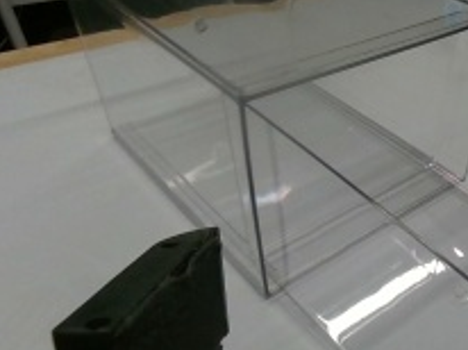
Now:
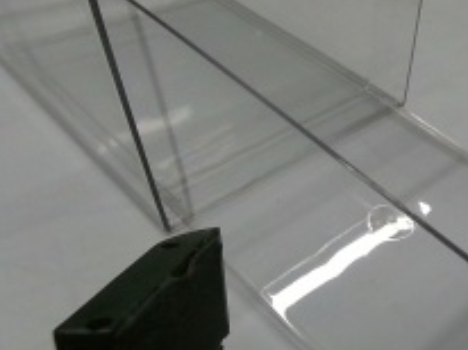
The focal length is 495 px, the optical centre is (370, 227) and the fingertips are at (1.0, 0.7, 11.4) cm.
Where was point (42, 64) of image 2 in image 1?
[151, 141]
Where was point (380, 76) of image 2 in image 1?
[444, 153]
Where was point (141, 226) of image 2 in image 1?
[242, 289]
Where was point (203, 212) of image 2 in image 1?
[296, 279]
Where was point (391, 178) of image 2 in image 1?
[456, 249]
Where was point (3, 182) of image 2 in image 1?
[123, 247]
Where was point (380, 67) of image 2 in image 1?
[444, 145]
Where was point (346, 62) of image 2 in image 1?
[412, 140]
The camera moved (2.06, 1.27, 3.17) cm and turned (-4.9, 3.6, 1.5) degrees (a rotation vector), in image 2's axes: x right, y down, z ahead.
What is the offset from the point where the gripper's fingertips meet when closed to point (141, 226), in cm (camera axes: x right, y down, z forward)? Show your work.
In image 1: (242, 289)
Lens distortion: small
Corrected for the turn = (242, 289) rotated by (4.9, -3.6, -1.5) degrees = (210, 251)
Shift in x = 210 - 141 = 69 px
Pixels from centre = 210 - 370 = -160 px
Depth = (focal length * move right - pixels from centre * move ahead) / shift = (495 * 2.06 - (-160) * 3.17) / 69 = (1019.7 - (-507.2)) / 69 = 1526.9 / 69 = 22.1 cm
Right of the camera = (x - centre x) * depth / focal length = (141 - 370) * 22.1 / 495 = -10.2 cm
Down from the camera = (y - centre y) * depth / focal length = (226 - 227) * 22.1 / 495 = 0.0 cm
From the fingertips = (right, down, depth) - fingertips = (-10.2, 0.0, 22.1) - (1.0, 0.7, 11.4) = (-11.2, -0.7, 10.7) cm
If I closed now, would that point be between the fingertips? no
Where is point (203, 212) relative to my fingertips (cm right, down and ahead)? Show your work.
In image 1: (296, 279)
Lens distortion: small
Corrected for the turn = (296, 279) rotated by (4.9, -3.6, -1.5) degrees = (265, 239)
Shift in x = 265 - 203 = 62 px
Pixels from centre = 265 - 370 = -105 px
Depth = (focal length * move right - pixels from centre * move ahead) / shift = (495 * 2.06 - (-105) * 3.17) / 62 = (1019.7 - (-332.85)) / 62 = 1352.55 / 62 = 21.8 cm
Right of the camera = (x - centre x) * depth / focal length = (203 - 370) * 21.8 / 495 = -7.4 cm
Down from the camera = (y - centre y) * depth / focal length = (212 - 227) * 21.8 / 495 = -0.7 cm
From the fingertips = (right, down, depth) - fingertips = (-7.4, -0.7, 21.8) - (1.0, 0.7, 11.4) = (-8.4, -1.4, 10.4) cm
If I closed now, would that point be between the fingertips? no
